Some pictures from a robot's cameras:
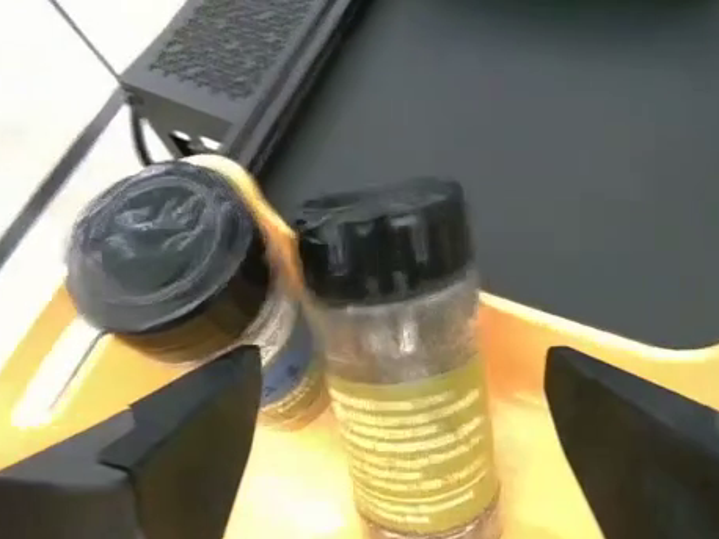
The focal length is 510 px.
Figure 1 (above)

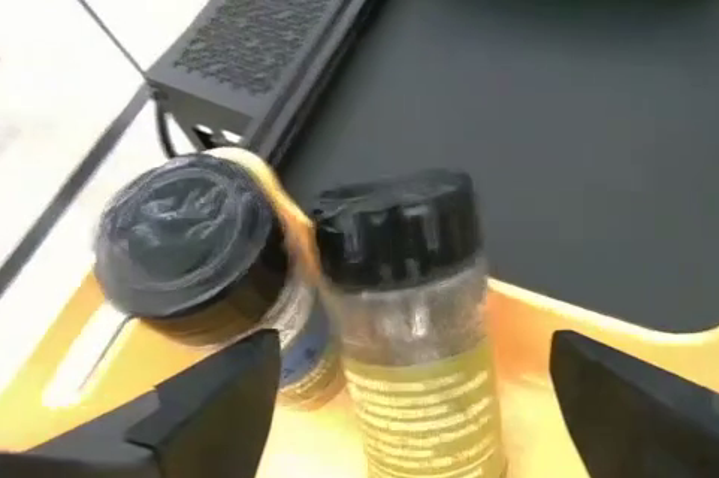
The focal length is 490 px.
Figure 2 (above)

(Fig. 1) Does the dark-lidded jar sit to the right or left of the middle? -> Left
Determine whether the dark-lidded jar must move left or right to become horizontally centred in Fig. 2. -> Right
